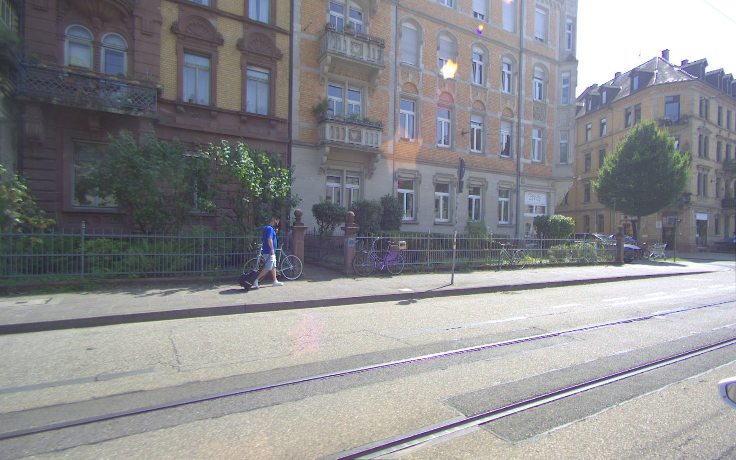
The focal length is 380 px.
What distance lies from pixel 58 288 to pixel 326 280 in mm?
5806

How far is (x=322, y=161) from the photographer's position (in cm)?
1729

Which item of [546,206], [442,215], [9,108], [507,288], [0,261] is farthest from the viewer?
[546,206]

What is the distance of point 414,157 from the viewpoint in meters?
19.9

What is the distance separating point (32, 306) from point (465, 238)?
1298 centimetres

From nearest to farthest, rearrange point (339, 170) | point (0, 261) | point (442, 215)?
point (0, 261)
point (339, 170)
point (442, 215)

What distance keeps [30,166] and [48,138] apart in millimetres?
1036

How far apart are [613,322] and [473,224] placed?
7.97 m

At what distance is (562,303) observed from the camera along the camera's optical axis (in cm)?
819

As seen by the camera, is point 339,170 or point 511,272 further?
point 339,170

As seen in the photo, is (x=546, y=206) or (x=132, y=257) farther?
(x=546, y=206)

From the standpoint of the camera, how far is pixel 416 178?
20.1 m

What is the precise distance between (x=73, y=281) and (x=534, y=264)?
1524cm

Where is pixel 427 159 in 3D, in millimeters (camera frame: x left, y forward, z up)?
(-3022, 20275, 3792)

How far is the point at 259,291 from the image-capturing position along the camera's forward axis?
841 cm

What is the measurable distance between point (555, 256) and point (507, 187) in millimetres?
7614

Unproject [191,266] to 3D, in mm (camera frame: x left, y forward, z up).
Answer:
(4962, 10442, -905)

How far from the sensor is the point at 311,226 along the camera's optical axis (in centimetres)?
1710

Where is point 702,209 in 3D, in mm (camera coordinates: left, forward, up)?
(-32946, 37525, 2202)

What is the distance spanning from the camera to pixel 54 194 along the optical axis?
41.6 feet

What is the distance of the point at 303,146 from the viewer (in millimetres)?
16798

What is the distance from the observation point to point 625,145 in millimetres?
26298

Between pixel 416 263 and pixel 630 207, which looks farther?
pixel 630 207
